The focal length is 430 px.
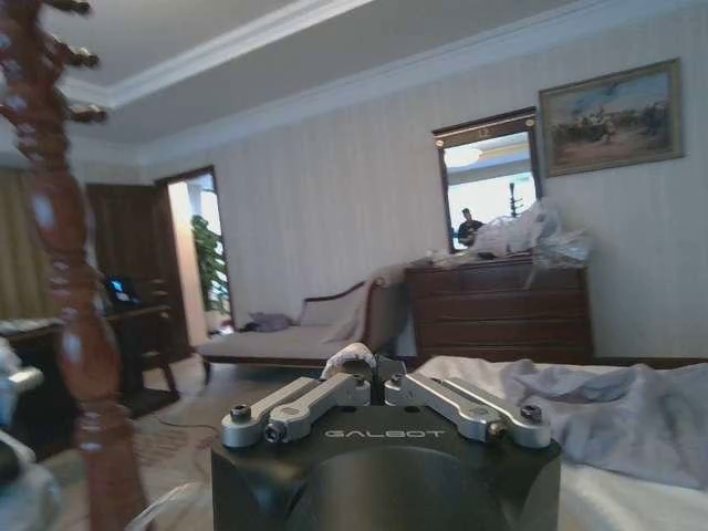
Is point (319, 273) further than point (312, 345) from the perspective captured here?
Yes

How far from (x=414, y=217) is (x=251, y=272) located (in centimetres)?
178.2

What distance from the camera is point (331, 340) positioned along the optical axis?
3.170 m

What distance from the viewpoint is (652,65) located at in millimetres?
2714

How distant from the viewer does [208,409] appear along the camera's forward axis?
319.0 centimetres

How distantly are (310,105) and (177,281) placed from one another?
2.482 m

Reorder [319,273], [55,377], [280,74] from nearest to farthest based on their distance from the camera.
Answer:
[55,377] → [280,74] → [319,273]

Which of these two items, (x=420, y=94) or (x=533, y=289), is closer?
(x=533, y=289)

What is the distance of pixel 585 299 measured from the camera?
2582 mm

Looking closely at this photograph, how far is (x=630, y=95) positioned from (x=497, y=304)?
5.263ft

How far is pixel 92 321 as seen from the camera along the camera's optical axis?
68.5 cm

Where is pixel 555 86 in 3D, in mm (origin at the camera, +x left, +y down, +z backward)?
(-1429, -1256, -2976)

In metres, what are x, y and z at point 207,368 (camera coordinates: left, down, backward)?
(1.250, 0.889, -3.808)

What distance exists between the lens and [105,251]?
4.281 meters

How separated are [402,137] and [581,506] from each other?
3.170 meters

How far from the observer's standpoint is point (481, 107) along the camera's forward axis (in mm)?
3214

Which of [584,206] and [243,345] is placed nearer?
[584,206]

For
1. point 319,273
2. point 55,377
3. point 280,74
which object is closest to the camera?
point 55,377

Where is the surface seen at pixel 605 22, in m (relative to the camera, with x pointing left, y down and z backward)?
(-1.676, -1.607, -2.808)

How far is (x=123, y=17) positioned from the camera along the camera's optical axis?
2.567 meters

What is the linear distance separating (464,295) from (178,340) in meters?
3.377

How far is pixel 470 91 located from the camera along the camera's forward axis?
3.236m

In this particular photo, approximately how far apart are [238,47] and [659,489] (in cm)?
316.2
